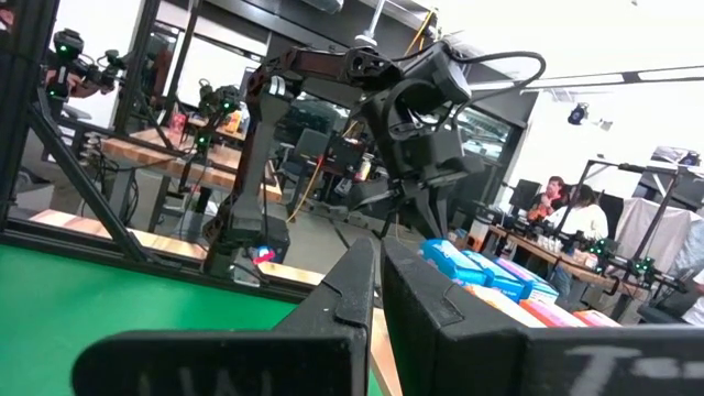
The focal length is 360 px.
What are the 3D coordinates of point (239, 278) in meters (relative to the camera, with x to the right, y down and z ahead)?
(-0.217, 0.164, 0.702)

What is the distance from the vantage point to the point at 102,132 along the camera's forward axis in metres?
1.565

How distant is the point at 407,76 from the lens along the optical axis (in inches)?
16.82

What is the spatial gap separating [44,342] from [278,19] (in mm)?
4499

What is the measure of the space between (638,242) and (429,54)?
152.83 inches

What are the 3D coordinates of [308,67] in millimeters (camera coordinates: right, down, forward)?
(-66, -203, 570)

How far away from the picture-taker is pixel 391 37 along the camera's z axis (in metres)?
4.605

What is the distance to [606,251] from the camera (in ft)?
10.365

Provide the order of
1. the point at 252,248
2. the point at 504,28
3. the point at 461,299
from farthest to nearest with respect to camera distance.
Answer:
the point at 504,28, the point at 252,248, the point at 461,299

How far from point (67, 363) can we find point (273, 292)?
1.142ft

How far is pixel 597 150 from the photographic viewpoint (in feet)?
15.154

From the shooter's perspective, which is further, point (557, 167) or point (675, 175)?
point (557, 167)

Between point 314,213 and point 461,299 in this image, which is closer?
point 461,299

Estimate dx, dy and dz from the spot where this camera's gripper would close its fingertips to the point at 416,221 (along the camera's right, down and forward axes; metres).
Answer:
(0.070, 0.013, 0.325)

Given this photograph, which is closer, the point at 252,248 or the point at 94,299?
the point at 94,299

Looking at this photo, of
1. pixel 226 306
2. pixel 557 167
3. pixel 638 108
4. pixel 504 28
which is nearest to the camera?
pixel 226 306

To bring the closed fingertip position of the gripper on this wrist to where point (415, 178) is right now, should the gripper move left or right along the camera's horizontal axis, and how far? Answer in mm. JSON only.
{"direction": "right", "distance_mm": 67}

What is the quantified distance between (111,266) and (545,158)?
5571 millimetres

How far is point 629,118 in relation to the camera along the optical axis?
4416mm

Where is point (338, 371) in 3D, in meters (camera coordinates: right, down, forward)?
(-0.001, 0.018, 0.036)

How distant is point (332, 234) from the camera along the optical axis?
4.431m

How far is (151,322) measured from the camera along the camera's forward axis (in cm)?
51.7

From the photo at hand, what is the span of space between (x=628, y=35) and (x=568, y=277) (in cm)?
218.7

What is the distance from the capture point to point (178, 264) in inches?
26.69

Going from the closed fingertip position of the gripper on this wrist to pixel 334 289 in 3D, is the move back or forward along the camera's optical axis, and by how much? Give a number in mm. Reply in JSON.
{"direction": "back", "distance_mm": 37}

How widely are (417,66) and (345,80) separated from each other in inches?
4.40

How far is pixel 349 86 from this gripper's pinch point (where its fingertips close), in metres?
0.431
